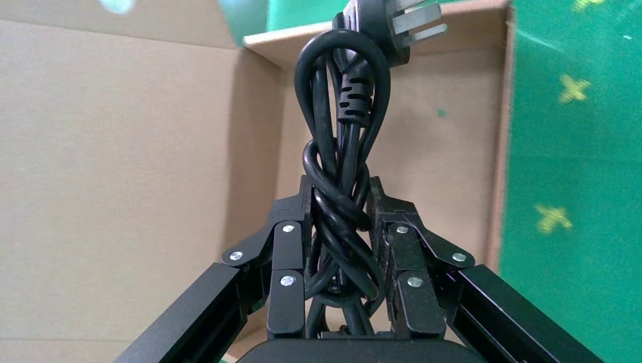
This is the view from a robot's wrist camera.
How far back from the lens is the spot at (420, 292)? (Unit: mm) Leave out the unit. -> 91
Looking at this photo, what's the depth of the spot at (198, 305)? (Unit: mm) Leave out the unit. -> 87
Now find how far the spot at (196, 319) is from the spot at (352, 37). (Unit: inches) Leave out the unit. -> 4.3
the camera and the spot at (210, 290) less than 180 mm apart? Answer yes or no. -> Yes.
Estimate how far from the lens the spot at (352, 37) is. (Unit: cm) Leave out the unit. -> 12.5
